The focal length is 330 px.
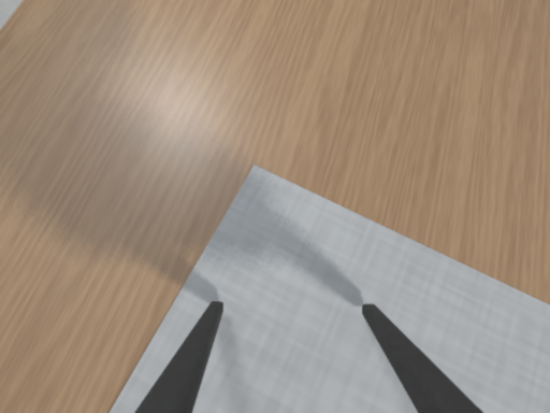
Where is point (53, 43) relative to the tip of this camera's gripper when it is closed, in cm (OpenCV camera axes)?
(-12.9, -13.0, 4.8)

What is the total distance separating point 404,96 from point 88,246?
0.171 meters

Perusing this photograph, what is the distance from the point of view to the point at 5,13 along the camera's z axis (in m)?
1.315

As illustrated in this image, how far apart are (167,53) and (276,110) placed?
0.070 m

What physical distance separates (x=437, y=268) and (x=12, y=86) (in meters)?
0.228

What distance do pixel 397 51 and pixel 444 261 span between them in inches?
4.62

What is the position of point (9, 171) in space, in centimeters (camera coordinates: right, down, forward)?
(-12.6, -1.7, 15.6)

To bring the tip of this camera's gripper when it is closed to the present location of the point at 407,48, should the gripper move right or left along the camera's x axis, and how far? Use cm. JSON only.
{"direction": "right", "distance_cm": 6.7}

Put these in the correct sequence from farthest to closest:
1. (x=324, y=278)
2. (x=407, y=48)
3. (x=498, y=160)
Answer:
1. (x=407, y=48)
2. (x=498, y=160)
3. (x=324, y=278)

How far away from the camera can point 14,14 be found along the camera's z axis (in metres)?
0.187

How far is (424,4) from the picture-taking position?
0.194 m

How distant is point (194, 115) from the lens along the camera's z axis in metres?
0.168

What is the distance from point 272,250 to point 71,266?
0.087m

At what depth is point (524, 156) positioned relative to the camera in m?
0.163

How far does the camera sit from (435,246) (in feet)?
0.486

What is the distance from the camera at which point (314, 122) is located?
0.168 metres

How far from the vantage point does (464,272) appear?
0.144m

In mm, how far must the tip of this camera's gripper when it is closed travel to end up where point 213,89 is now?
117

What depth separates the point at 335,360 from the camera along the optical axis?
0.132m

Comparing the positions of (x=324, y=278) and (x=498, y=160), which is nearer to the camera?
(x=324, y=278)

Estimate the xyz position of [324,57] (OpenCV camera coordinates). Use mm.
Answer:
(27, -82, 181)

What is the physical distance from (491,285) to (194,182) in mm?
140

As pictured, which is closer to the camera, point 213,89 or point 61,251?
point 61,251

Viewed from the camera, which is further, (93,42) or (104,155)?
(93,42)

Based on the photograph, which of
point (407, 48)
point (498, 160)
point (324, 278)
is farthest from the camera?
point (407, 48)

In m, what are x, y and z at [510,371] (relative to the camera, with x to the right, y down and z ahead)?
(0.094, 0.066, 0.131)
